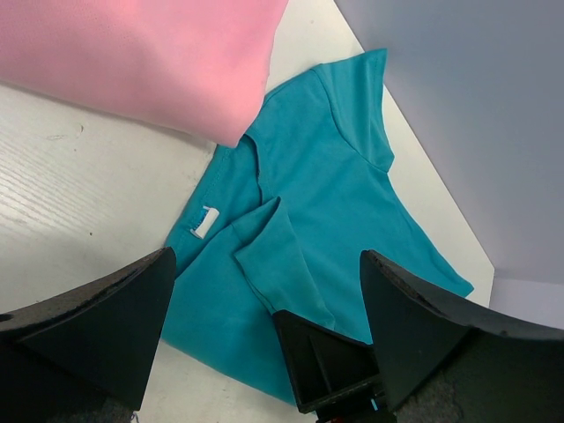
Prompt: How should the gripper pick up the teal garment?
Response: Pinch a raised fold and lift gently.

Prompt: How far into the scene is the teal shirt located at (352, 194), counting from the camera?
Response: Roughly 16.9 inches from the viewpoint.

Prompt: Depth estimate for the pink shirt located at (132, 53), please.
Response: Its depth is about 7.8 inches.

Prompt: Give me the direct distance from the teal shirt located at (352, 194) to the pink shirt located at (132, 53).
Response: They're about 11.7 inches apart.

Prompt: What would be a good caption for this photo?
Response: A robot gripper hovers over a crumpled teal garment lying beside a pink cloth on a pale wooden surface.

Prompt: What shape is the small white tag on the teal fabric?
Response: The tag is a small rectangle.

